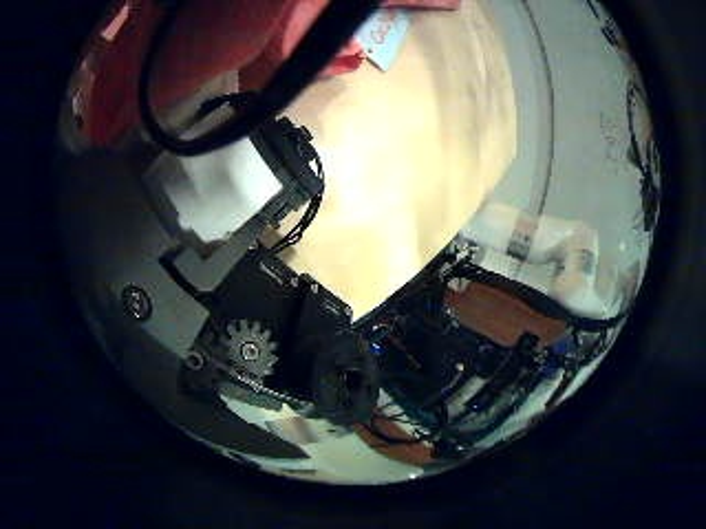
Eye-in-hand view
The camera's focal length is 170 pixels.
Operator: Is the gap between the camera and the point at (x=362, y=225) smaller than 6.7 centimetres? True or false?
Robot: False
Operator: Find the distance between the point at (x=312, y=265) and the camera. Answer in centimeters. Round it. Don't use digits.
Robot: Eleven centimetres
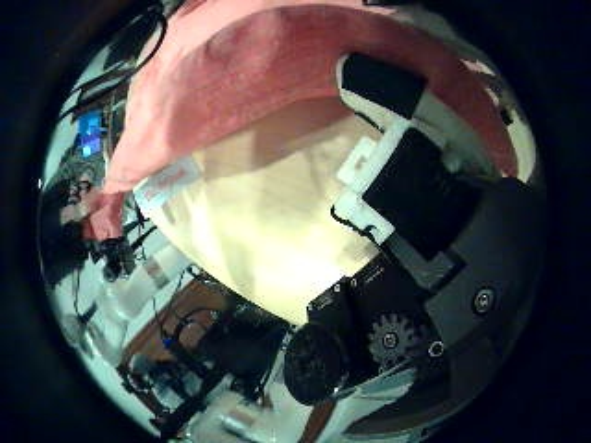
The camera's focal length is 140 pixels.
Operator: Is the gap between the camera and the point at (x=257, y=255) smaller than 9 centimetres? True or false?
Robot: False
Operator: Find the distance between the point at (x=259, y=222) and the camera. Answer in centimeters. Round it. Don't use digits.
Robot: Fourteen centimetres
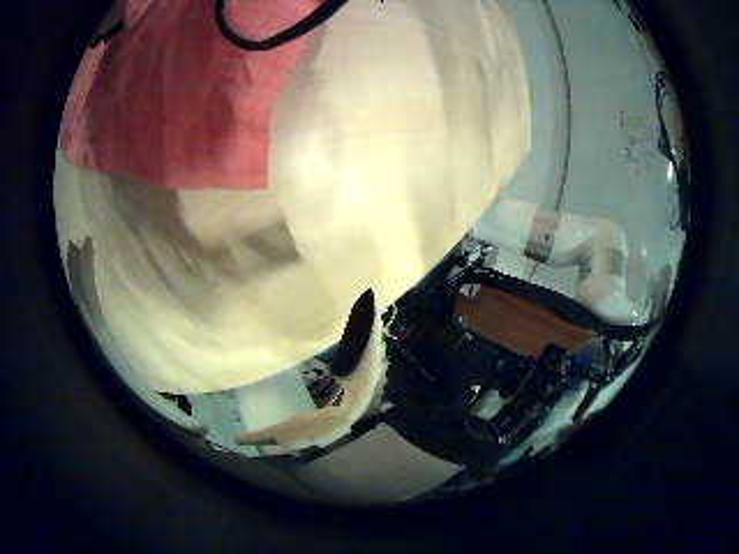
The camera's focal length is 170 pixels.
Operator: Is the gap between the camera and the point at (x=347, y=192) smaller than 5 centimetres? True or false?
Robot: False
Operator: Find the distance between the point at (x=474, y=58) and the camera. Answer in centimeters. Round it. Don't use digits.
Robot: Sixteen centimetres
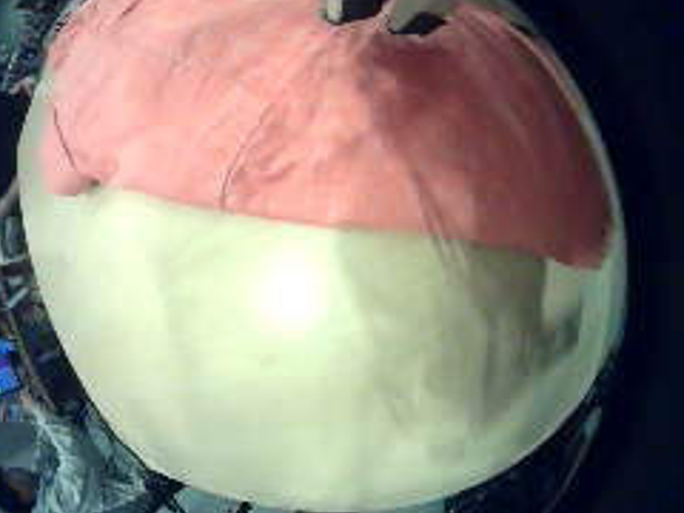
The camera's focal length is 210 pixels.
Operator: Is the gap between the camera and the point at (x=72, y=349) smaller than 6 centimetres? True or false?
Robot: False
Operator: Find the distance between the point at (x=369, y=383) and the camera. Answer in centimeters. Round it. Don't use digits.
Robot: Nine centimetres
